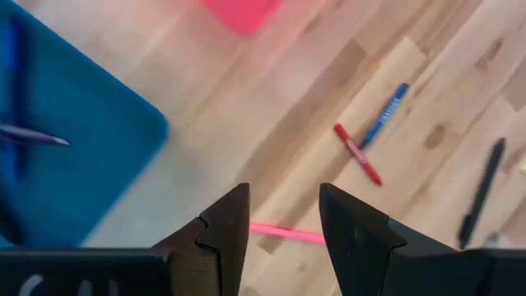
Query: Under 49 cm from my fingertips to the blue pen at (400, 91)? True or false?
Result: true
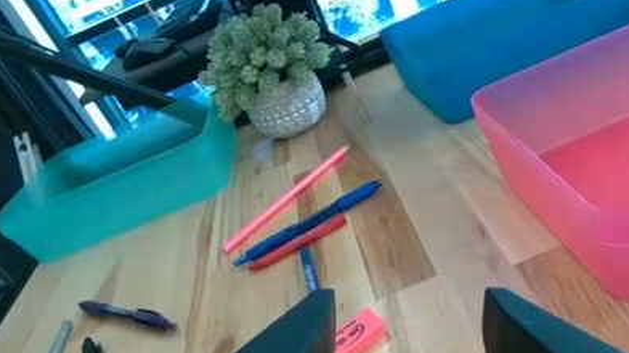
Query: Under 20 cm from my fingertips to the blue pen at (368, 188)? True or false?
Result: false
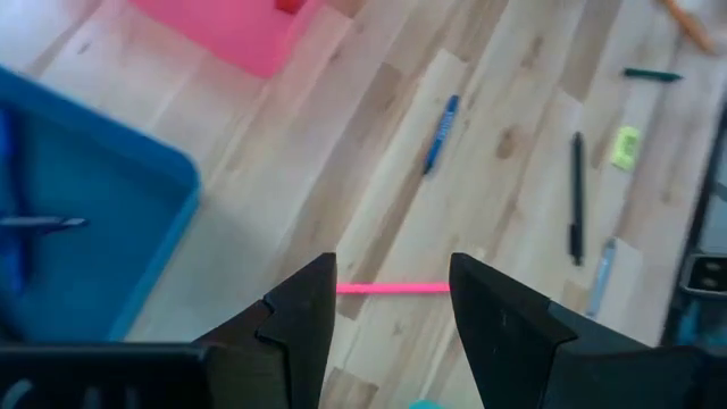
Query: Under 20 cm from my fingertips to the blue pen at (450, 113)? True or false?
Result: false
